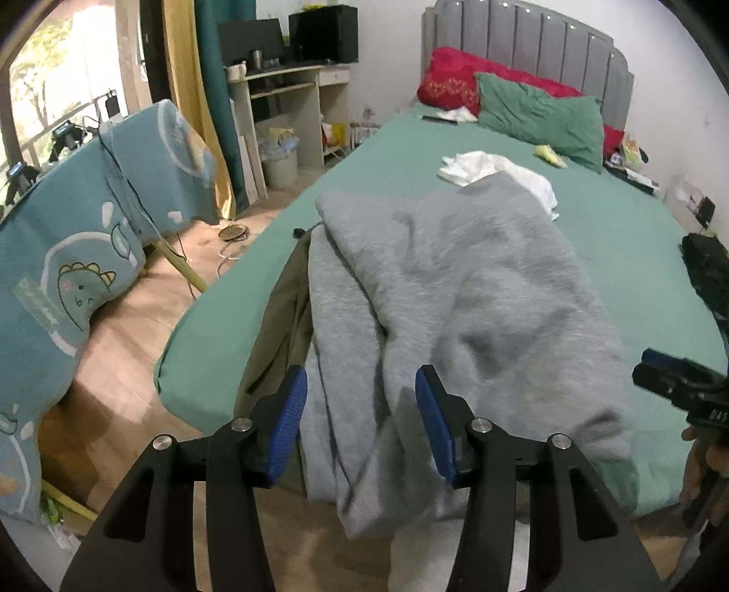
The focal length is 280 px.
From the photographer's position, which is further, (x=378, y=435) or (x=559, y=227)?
(x=559, y=227)

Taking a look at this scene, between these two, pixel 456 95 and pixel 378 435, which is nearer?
pixel 378 435

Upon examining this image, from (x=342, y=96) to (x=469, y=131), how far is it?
39.17 inches

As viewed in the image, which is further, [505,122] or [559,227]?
[505,122]

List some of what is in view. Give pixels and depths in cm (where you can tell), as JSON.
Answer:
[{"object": "wooden floor", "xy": [137, 342], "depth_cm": 82.4}, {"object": "green bed", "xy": [638, 237]}, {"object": "desk", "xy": [292, 91]}, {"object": "olive-khaki garment", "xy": [278, 328], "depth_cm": 23.2}, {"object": "large grey sweatshirt", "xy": [460, 292], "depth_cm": 16.7}, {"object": "blue dinosaur-print cover", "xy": [82, 237]}]

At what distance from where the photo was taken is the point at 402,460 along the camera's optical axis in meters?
0.107

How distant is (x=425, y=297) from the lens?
17.0cm

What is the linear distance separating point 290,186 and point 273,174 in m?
0.131

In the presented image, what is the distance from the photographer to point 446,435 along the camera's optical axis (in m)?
0.070

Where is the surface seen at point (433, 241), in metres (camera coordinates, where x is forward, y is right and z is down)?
(0.200, 0.055, -0.042)

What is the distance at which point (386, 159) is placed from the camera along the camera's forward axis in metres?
0.603

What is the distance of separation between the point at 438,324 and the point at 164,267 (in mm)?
1353

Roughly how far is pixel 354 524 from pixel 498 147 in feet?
3.438

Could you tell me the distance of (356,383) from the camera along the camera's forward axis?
0.139 meters

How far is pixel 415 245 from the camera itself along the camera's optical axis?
0.196m

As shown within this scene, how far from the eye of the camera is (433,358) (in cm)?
14.3

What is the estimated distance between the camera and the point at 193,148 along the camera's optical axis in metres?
0.560

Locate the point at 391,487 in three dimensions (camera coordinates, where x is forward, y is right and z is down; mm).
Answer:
(99, 14, 80)
